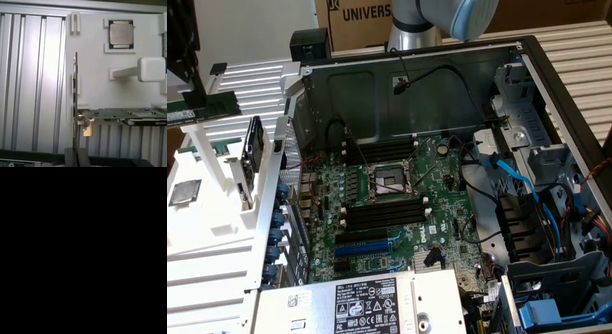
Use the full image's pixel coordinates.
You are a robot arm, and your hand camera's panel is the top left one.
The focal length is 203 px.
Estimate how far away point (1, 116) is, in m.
0.379
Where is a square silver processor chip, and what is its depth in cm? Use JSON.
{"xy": [120, 34], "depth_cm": 36.5}
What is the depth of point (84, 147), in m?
0.381
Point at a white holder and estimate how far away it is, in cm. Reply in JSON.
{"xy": [97, 70], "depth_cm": 37.5}
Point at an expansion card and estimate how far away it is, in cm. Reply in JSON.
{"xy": [133, 117], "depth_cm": 30.1}
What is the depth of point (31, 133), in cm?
37.9
